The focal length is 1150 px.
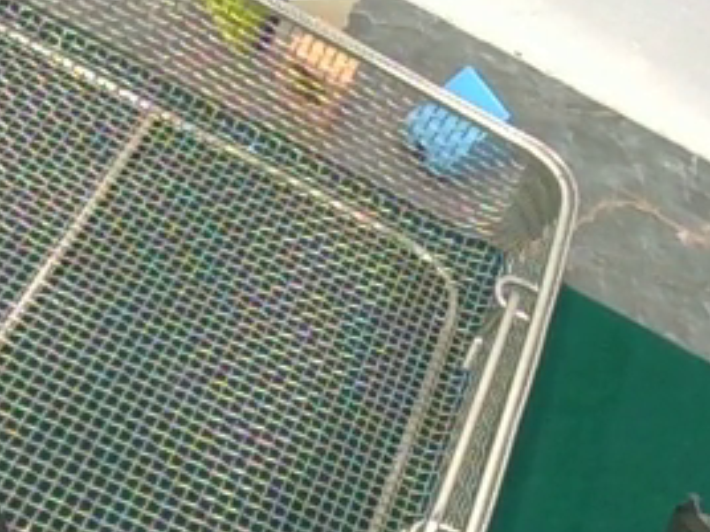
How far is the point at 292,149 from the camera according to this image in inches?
20.02

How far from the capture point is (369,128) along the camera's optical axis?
1.613ft

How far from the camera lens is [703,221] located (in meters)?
0.593

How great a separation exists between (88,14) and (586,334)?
0.835 feet

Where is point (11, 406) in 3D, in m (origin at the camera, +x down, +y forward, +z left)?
(0.049, 0.390, 0.118)

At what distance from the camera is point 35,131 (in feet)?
1.531

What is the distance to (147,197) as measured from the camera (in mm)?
467

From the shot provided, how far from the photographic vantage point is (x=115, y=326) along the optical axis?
16.71 inches

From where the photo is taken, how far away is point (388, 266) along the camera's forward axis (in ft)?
1.612

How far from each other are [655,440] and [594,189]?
0.142m

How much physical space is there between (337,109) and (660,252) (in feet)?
0.605

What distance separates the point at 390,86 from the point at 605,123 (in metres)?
0.183

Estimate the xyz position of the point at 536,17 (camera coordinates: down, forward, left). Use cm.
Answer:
(-12.8, 62.0, -9.5)

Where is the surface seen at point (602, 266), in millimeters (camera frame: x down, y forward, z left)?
(1, 545, -117)

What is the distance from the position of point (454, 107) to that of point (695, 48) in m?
0.204

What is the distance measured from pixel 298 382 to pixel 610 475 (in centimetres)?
13.9

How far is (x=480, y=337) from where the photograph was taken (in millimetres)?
438

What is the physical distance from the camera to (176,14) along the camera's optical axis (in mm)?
482
